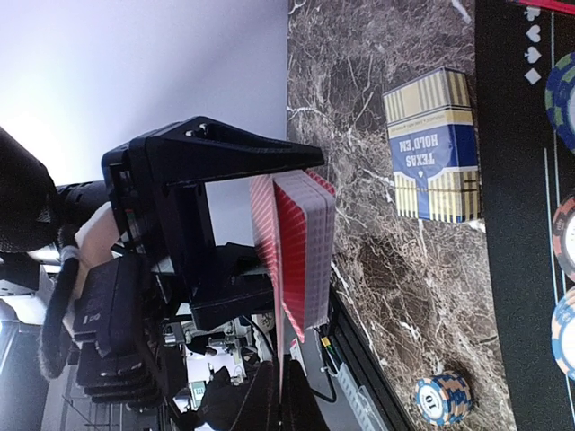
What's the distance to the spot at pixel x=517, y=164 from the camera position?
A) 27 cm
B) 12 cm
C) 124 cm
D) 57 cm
B) 12 cm
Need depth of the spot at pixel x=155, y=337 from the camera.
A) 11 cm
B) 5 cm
A) 11 cm
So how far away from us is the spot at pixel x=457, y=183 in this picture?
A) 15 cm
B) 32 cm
A) 15 cm
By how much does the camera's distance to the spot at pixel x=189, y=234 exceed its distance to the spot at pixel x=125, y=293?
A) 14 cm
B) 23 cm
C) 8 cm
C) 8 cm
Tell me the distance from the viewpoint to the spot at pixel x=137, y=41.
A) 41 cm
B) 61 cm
A) 41 cm
